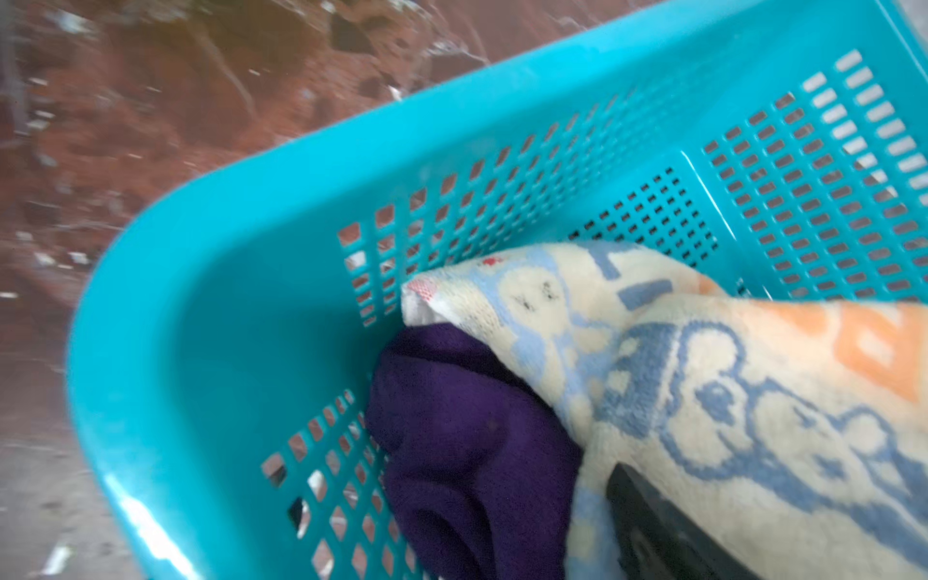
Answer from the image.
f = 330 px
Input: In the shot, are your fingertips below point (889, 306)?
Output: Yes.
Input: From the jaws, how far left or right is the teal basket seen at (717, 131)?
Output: 17.0 cm right.
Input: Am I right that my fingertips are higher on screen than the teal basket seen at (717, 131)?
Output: No.
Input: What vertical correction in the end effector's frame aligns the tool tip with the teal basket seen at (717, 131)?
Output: 8.0 cm up.
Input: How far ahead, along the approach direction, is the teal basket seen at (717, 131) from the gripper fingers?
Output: 16.3 cm.
